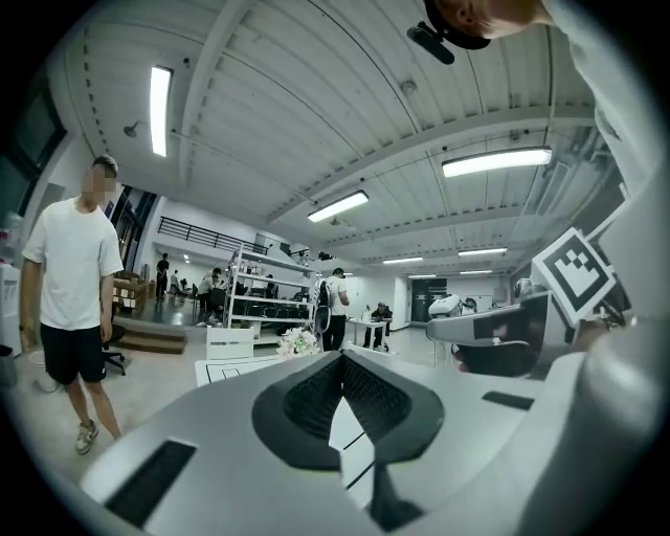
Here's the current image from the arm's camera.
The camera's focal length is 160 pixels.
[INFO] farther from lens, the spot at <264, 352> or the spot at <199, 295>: The spot at <199, 295>.
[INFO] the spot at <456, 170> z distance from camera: 1.22 meters.
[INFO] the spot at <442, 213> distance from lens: 2.55 meters.
